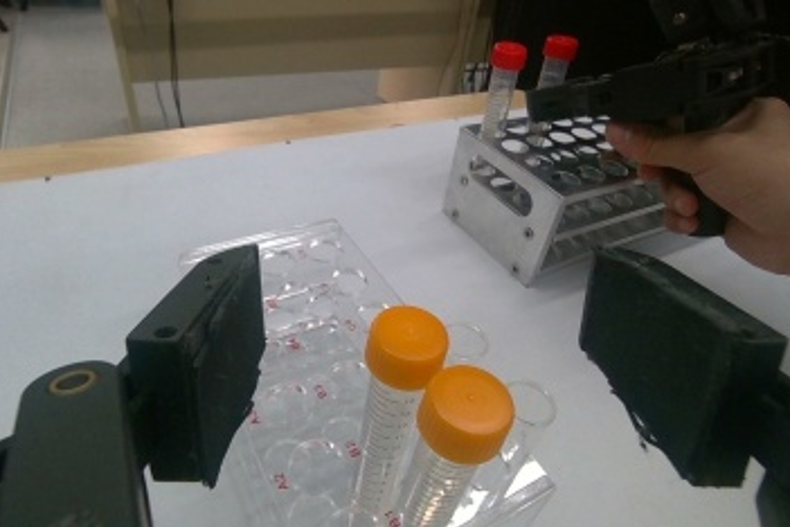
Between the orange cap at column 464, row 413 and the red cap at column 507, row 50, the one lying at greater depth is the red cap.
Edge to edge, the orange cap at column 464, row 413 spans 0.019m.
